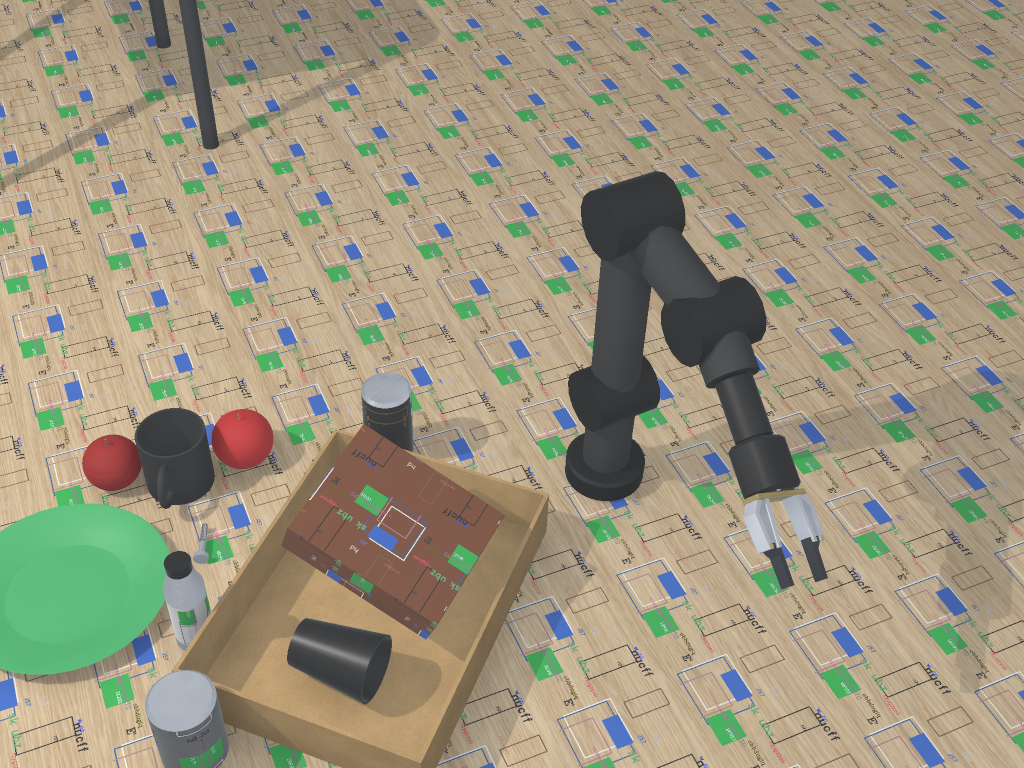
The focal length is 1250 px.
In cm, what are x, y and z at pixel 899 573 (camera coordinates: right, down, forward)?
(49.6, 24.2, 160.1)

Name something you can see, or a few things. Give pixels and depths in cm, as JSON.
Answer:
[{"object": "cup", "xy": [341, 657], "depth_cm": 139.9}, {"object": "box", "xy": [393, 531], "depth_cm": 143.7}]

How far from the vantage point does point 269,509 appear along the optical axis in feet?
5.400

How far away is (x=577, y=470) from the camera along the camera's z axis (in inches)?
65.52

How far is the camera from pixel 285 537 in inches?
56.20

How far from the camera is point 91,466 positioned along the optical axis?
5.304 ft

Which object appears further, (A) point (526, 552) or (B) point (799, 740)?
(A) point (526, 552)

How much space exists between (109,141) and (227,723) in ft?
4.032

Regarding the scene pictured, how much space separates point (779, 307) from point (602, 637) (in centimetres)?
69.6

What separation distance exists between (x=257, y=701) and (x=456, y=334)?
71.4 centimetres

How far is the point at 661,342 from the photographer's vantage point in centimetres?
190.3

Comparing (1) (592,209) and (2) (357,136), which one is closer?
(1) (592,209)

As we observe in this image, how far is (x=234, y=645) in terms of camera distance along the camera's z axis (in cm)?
149.1

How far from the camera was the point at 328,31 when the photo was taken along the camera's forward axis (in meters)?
2.547

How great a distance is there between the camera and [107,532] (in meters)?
1.597

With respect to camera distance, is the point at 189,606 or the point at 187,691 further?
the point at 189,606

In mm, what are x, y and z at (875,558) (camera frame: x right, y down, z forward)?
(470, 226, 1618)

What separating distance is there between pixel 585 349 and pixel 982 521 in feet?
1.994
